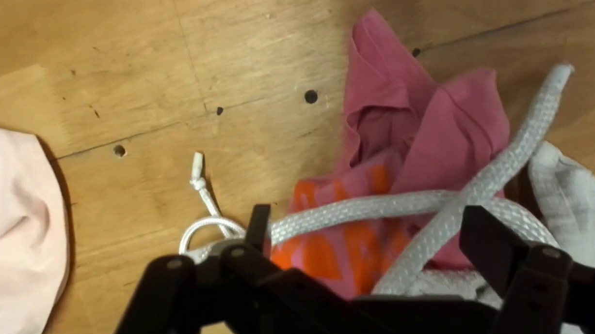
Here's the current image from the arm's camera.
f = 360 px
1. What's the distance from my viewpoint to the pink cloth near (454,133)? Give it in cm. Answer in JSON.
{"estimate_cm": 19.7}
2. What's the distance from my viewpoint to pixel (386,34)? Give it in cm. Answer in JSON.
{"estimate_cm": 23.5}
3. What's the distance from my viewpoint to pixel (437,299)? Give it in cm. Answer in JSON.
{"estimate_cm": 9.6}
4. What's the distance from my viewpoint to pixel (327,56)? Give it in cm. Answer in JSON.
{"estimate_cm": 25.1}
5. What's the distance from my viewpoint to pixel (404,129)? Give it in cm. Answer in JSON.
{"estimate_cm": 22.8}
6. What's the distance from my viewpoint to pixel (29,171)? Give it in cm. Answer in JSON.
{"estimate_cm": 29.2}
